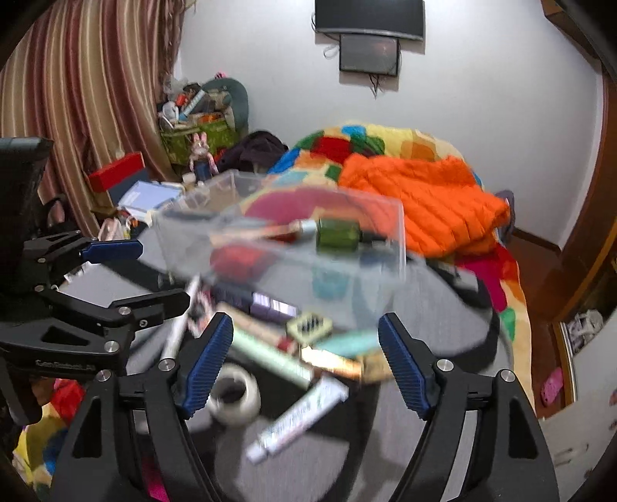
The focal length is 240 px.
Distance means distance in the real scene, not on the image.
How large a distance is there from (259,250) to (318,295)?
6.3 centimetres

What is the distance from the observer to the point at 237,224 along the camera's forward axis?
360mm

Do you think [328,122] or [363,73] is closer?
[363,73]

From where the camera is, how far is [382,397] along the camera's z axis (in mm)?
159

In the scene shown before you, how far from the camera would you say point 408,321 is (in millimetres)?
224

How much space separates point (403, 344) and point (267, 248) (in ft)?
0.44

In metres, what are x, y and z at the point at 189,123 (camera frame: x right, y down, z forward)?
(-0.870, -1.009, 1.463)

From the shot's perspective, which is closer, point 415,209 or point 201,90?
point 415,209

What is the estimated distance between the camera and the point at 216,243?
212mm

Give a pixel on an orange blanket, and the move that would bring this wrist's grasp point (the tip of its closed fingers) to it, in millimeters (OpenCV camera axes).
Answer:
[420, 205], offset (270, -154, 365)

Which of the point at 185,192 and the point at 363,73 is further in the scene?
the point at 363,73

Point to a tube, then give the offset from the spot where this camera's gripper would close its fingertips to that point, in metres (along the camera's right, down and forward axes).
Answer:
(305,415), offset (0.000, 0.071, 0.006)

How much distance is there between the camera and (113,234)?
1.981ft

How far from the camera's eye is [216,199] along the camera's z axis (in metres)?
0.32

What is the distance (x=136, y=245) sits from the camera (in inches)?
6.91

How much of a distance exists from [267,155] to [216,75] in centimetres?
137.3

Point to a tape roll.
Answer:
(233, 398)

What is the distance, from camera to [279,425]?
0.13 meters

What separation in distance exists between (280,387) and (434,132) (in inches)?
70.62

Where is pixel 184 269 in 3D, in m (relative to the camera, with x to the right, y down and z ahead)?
(-0.143, 0.016, 0.261)
